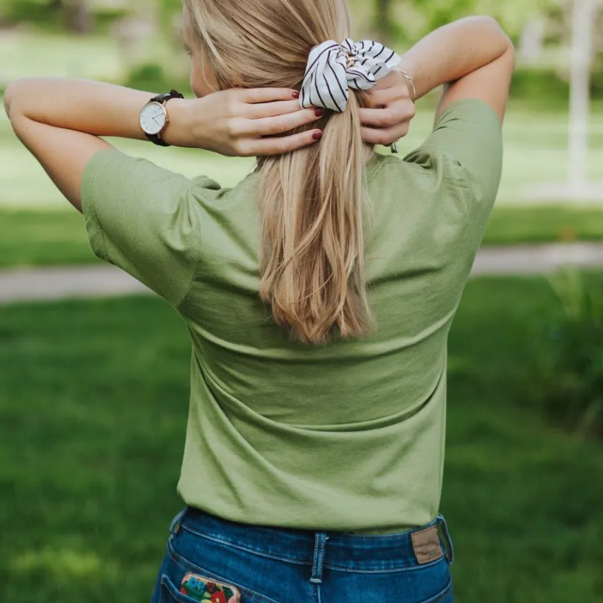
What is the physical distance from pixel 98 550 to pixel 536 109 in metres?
34.5

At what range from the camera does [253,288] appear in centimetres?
154

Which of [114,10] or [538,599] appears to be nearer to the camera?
[538,599]

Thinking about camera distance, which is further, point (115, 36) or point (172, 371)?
point (115, 36)

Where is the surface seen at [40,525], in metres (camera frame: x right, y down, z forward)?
(-0.99, 0.85, 4.15)

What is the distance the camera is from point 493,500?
446cm

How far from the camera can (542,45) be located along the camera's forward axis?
44.5 meters

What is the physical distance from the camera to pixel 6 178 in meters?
16.3

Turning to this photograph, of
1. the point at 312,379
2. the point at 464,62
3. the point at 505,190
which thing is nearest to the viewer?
the point at 312,379

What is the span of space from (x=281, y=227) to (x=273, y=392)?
0.88ft

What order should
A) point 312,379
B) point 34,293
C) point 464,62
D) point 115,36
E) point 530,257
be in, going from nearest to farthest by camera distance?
point 312,379, point 464,62, point 34,293, point 530,257, point 115,36

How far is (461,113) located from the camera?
5.95 feet

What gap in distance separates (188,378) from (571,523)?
8.31 ft

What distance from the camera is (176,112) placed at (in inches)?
67.5

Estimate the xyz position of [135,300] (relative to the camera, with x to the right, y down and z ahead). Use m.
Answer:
(-1.27, -0.01, 8.32)

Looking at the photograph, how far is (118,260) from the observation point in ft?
5.33

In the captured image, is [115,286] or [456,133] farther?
[115,286]

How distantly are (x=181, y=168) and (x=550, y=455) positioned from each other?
13.7 m

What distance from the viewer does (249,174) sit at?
1.60 metres

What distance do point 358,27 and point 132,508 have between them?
20.9 meters

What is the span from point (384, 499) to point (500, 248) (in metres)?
9.03

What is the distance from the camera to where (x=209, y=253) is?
1517 mm

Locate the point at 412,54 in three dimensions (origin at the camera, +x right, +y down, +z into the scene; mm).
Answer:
(198, -442, 1934)
